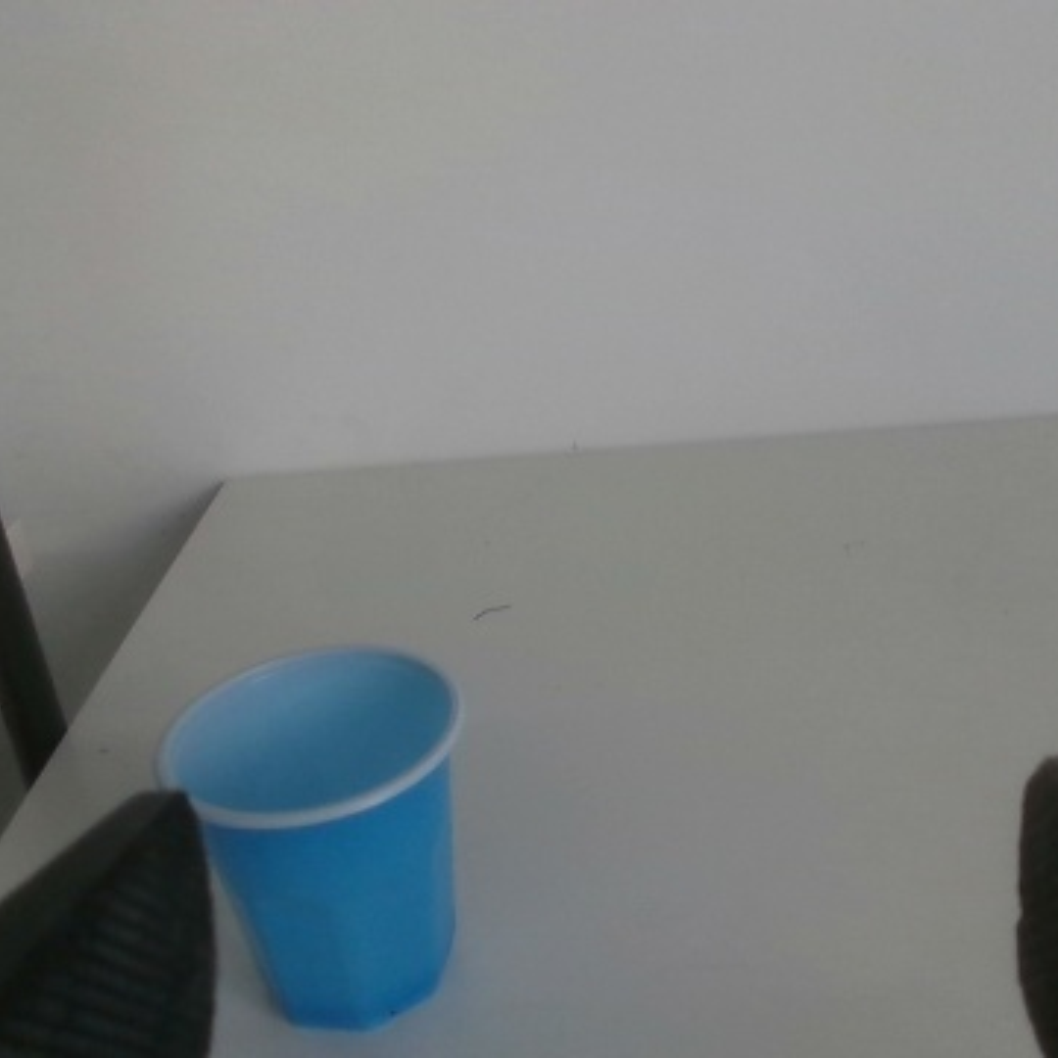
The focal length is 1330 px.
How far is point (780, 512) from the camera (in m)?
0.589
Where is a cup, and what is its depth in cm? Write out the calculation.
Position in the image: (307, 747)
Opposite edges: (269, 661), (436, 979)
Size in pixels = √((436 − 269)² + (979 − 661)²) = 359 px
Real size ≈ 9.5 cm
Depth = focal length × real size / size in pixels = 1330 × 9.5 / 359 = 35.2 cm
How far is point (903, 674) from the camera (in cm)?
46.4
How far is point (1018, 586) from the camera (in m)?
0.514
